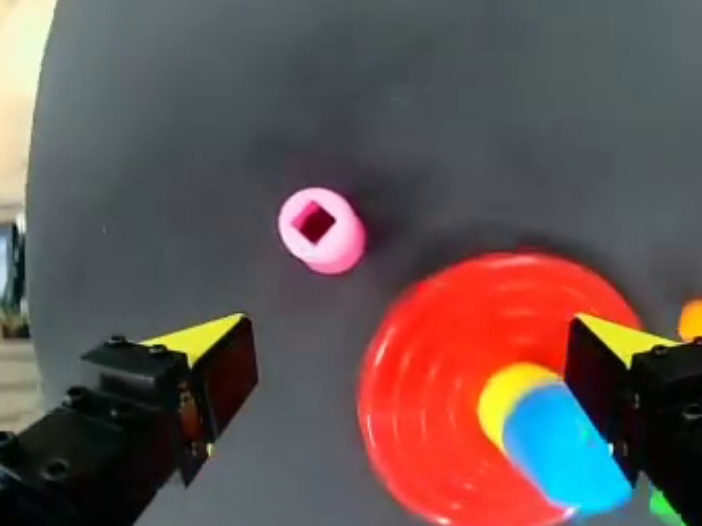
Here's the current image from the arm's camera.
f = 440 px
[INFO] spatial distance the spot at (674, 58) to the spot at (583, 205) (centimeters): 16.1
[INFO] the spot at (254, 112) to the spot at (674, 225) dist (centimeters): 29.4
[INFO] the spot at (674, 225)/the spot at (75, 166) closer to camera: spot at (674, 225)
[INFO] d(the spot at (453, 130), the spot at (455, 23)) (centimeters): 8.6
